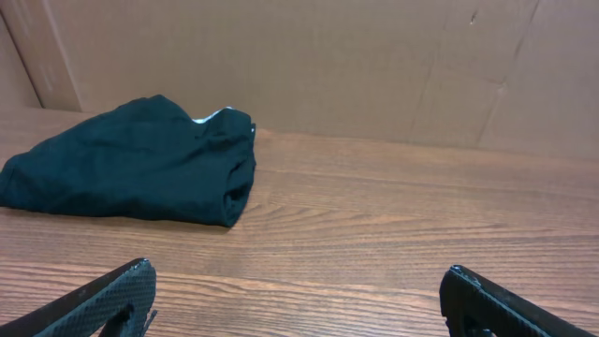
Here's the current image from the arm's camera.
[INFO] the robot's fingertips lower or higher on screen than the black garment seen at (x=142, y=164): lower
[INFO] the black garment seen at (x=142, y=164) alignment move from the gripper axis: 20.0 centimetres to the left, 9.1 centimetres down
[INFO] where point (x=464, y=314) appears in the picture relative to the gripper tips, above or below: below
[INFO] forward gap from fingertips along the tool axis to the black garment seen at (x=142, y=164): 27.7 centimetres
